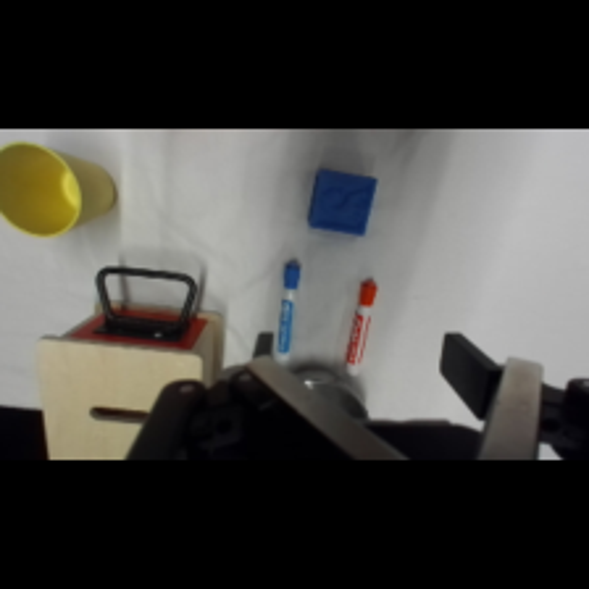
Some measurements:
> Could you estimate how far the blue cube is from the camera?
30.1 cm
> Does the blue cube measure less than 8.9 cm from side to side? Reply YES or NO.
YES
